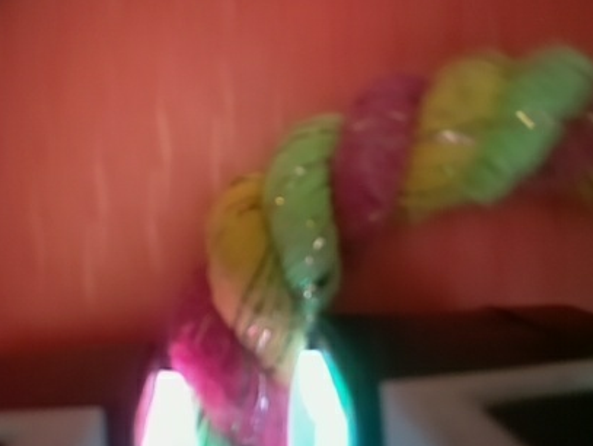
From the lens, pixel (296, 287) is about 7 cm away.
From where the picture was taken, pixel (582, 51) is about 9 cm away.
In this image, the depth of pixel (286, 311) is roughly 7 cm.
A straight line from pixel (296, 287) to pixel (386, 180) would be 2 cm long.
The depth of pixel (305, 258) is 7 cm.
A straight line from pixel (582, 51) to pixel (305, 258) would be 6 cm long.
